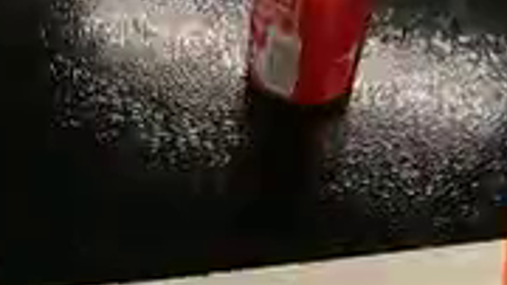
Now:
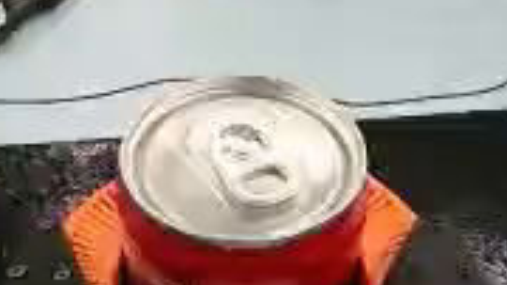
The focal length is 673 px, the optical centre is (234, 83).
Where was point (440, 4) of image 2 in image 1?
out of view
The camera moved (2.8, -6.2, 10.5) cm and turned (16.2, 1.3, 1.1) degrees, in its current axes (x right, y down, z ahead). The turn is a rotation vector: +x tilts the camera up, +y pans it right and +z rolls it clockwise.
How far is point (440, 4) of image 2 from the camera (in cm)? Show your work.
Match in image 1: out of view, so can't triangulate
Depth ~ 250.1 cm
